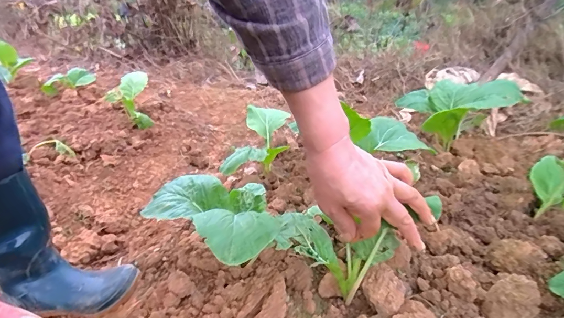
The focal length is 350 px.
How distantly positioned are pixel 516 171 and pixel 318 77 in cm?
56.6

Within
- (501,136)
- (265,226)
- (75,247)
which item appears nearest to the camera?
(265,226)

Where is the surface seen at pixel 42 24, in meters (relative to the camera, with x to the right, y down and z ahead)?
(-1.439, -0.805, 2.082)

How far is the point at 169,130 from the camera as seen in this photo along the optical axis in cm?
111.7

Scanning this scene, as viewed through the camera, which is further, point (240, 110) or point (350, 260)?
point (240, 110)

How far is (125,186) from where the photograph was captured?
35.71 inches

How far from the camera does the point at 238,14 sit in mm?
318

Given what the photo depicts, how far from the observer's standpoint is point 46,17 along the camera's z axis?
6.848 feet

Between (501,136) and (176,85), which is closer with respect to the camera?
(501,136)

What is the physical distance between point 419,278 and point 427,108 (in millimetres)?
481

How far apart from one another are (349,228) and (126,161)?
0.772m

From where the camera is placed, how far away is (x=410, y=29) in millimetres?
1506

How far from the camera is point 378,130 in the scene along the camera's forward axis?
0.698m

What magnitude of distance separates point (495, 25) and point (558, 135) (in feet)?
1.457

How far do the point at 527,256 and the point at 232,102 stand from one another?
118.9cm

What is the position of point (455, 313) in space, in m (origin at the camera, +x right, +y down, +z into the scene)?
(0.208, 0.185, 0.415)

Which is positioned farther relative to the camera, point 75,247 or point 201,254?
point 75,247

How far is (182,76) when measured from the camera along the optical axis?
5.508ft

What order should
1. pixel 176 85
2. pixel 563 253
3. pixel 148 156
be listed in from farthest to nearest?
pixel 176 85
pixel 148 156
pixel 563 253

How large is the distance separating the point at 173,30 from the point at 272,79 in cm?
158.6

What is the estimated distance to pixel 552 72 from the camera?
4.082 feet

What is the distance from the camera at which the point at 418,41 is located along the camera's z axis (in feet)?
4.703

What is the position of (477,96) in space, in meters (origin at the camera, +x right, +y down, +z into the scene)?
(0.427, -0.136, 0.758)
